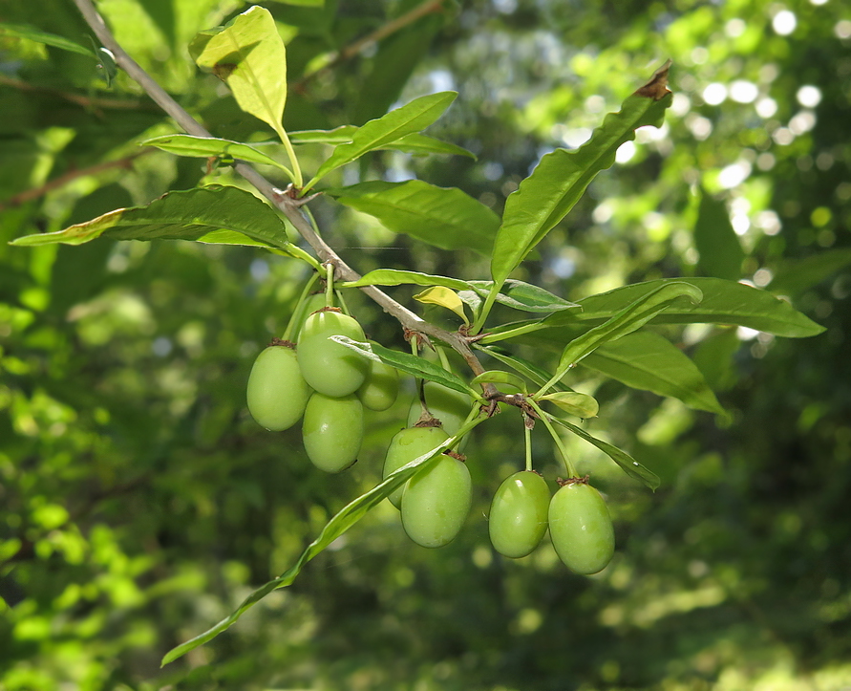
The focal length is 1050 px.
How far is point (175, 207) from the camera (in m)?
0.204
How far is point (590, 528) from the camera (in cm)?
21.1
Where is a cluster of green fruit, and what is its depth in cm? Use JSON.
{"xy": [431, 424], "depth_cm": 22.2}
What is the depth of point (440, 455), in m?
0.215
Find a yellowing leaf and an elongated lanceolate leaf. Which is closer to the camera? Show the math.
Yellowing leaf: pixel (249, 63), depth ≈ 22.7 cm
Elongated lanceolate leaf: pixel (316, 547), depth ≈ 19.0 cm
Compare the depths: 19.0 < 22.7
Closer: elongated lanceolate leaf
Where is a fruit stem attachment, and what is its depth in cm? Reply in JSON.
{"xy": [554, 436], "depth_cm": 21.2}
